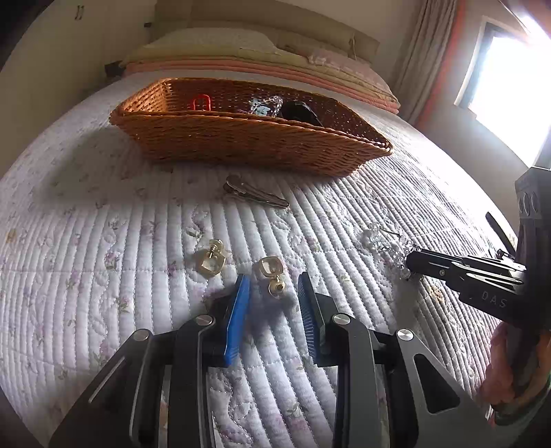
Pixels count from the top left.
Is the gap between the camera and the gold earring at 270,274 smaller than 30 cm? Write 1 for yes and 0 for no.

1

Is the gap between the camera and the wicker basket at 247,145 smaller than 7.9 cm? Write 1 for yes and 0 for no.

0

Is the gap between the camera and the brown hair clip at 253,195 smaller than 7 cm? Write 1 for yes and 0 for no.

0

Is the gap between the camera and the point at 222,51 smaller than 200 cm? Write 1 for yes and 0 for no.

1

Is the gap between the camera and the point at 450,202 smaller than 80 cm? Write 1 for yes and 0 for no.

1

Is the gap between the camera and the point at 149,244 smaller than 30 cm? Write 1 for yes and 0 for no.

1

